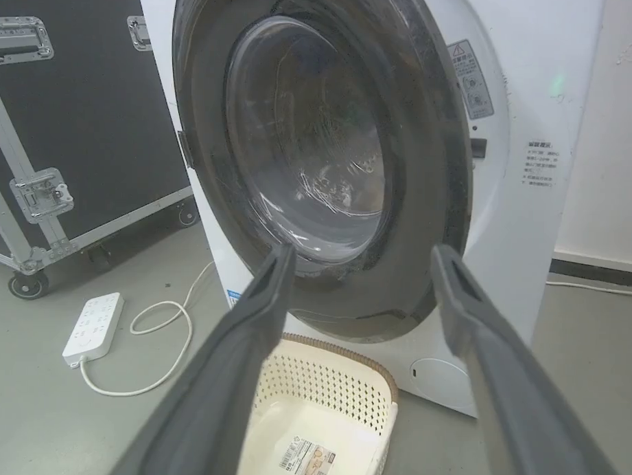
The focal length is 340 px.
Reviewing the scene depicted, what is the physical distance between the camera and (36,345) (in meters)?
0.975

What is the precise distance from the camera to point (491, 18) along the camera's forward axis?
0.328 m

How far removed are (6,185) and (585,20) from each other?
1.236m

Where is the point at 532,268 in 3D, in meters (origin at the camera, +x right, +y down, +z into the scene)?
(0.273, 0.037, 0.392)

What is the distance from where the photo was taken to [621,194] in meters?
0.720

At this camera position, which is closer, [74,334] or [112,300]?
[74,334]

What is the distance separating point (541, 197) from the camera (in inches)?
14.07

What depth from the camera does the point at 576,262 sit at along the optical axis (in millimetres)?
834

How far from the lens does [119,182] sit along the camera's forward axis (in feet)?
3.979

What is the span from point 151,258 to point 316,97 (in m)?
1.053

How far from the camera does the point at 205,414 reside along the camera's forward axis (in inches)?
2.91

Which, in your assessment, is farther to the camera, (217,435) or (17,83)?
(17,83)

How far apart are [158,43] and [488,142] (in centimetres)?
53.9

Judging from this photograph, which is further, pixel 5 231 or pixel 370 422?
pixel 5 231

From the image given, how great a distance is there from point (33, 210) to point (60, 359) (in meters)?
0.415

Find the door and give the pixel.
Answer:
(425, 161)

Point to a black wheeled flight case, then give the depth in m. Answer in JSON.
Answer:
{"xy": [90, 113], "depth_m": 1.098}

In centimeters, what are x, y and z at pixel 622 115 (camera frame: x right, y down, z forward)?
(67.2, -27.1, 66.6)

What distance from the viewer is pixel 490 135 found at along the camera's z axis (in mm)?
383
